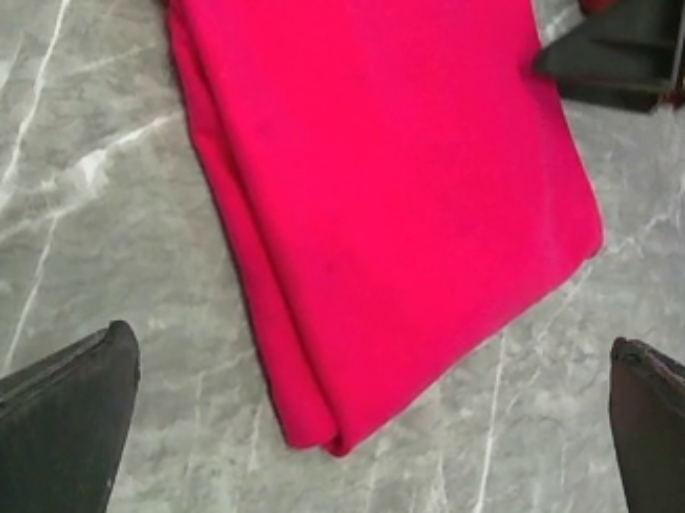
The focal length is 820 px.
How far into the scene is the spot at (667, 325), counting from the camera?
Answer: 62.9 cm
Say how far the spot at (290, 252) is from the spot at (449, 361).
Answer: 10.4 cm
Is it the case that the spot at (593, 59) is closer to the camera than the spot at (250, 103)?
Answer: no
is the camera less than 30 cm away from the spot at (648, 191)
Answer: no
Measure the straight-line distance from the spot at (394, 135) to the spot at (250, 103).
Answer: 8.5 cm
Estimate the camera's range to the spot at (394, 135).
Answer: 38.9 cm
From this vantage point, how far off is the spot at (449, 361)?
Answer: 38.7 cm
